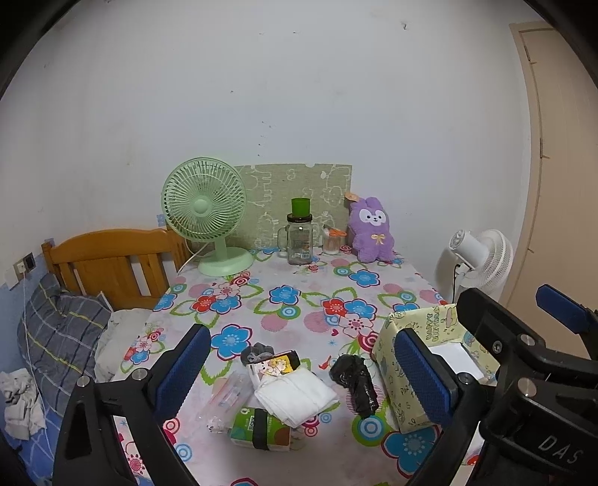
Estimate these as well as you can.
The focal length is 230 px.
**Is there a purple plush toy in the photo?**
Yes, there is a purple plush toy in the photo.

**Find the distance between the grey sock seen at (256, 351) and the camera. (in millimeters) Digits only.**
331

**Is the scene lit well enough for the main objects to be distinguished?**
Yes, the lighting is sufficient for the main objects to be distinguished.

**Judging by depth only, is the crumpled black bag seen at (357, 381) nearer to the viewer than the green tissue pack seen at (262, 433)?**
no

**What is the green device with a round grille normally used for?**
Circulating air for cooling

